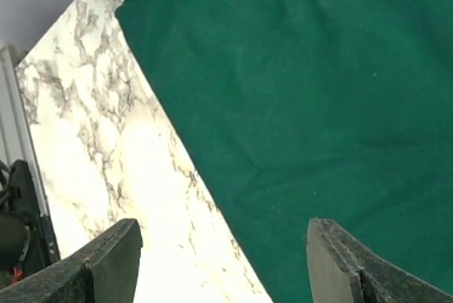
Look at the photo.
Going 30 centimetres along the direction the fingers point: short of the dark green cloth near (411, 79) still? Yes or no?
no

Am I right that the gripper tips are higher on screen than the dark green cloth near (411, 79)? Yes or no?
no

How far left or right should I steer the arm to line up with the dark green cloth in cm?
10.5 to the right

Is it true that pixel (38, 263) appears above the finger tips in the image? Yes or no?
no

